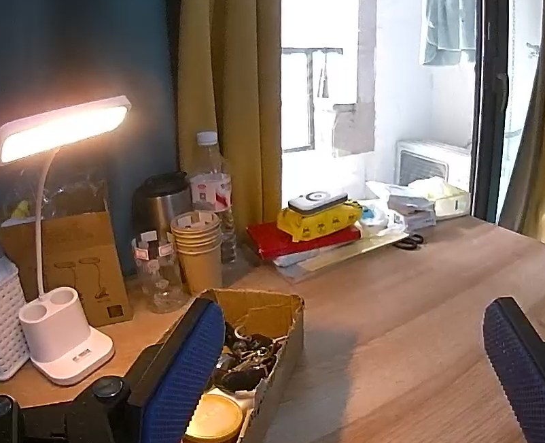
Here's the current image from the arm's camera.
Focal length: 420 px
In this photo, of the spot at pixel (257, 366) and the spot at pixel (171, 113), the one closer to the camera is the spot at pixel (257, 366).
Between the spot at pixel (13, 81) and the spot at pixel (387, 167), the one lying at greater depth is the spot at pixel (387, 167).
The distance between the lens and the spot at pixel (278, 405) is 408 millimetres.
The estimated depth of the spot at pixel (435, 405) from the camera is 379 millimetres.
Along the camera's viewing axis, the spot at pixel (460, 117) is 2441 millimetres out.
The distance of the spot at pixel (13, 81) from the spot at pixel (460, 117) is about 2545 millimetres.
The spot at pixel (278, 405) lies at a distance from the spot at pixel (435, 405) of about 160 millimetres.
